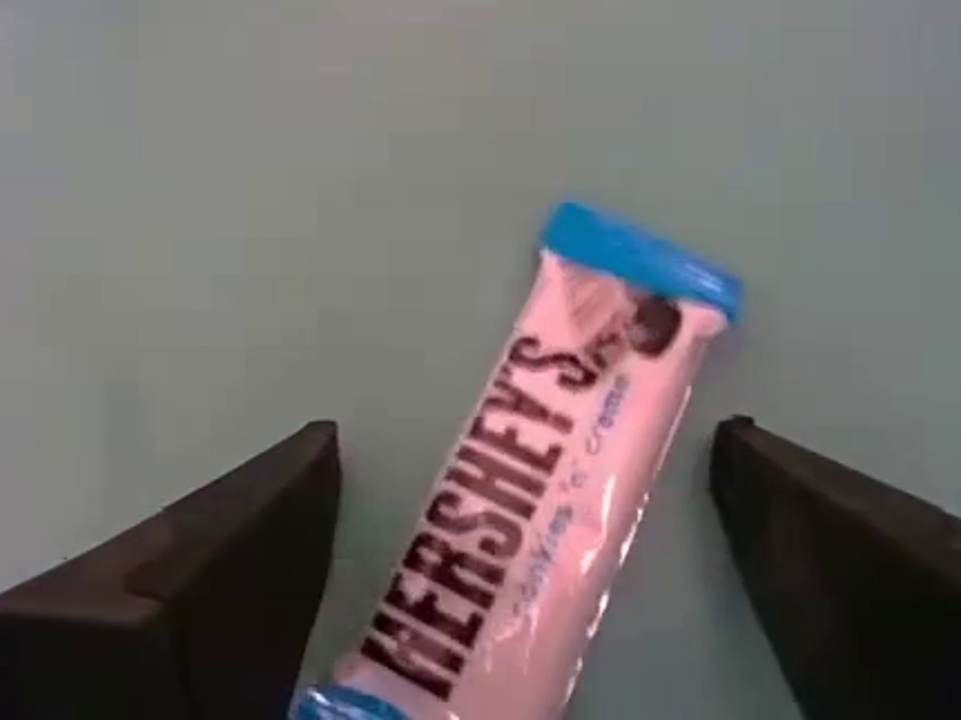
Question: How far away does the bar sit from the point where this was shot? A rough figure will do. Tell me briefly.
Answer: 4 inches, roughly.

